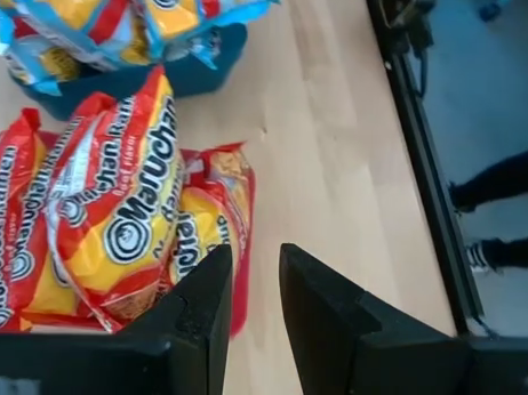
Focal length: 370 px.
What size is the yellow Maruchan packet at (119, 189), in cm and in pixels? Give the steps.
True size ≈ 12.8 cm
Endpoints: (86, 302), (156, 67)
Size in the image = √((156 − 86)² + (302 − 67)²) = 245 px
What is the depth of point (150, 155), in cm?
18.1
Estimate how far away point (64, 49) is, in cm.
25.5
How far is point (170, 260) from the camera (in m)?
0.210
